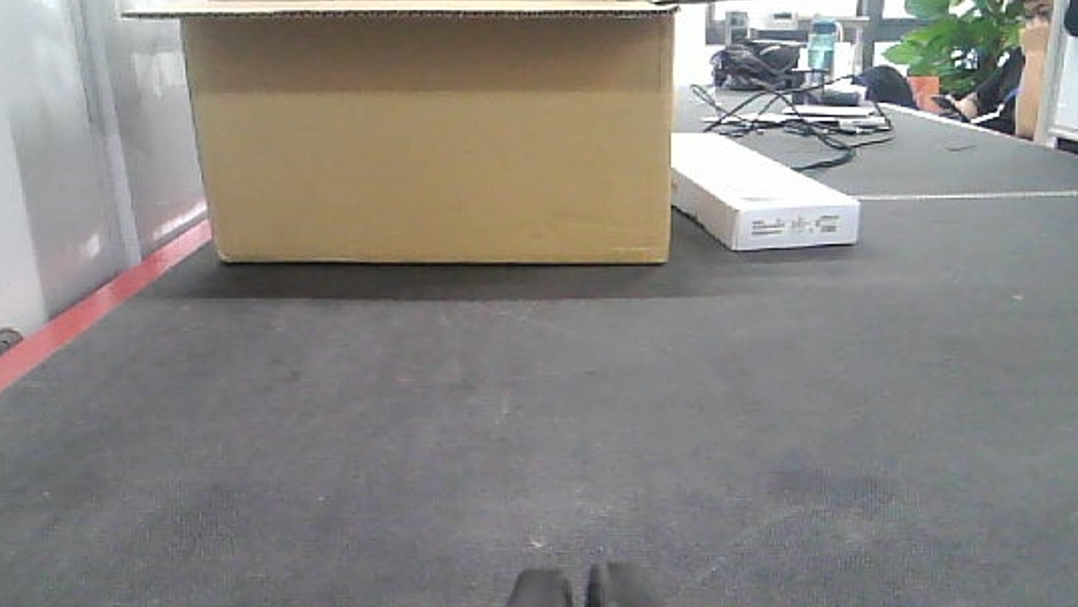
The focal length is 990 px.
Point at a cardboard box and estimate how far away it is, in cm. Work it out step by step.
Pixel: (371, 130)
Opposite edges: (196, 131), (667, 131)
Apparent size = 667 - 196 = 471 px
True size ~ 44.4 cm
Depth = focal length * true size / apparent size = 990 * 44.4 / 471 = 93.3 cm
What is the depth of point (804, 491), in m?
0.540
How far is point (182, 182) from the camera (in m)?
1.210
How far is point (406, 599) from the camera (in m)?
0.444
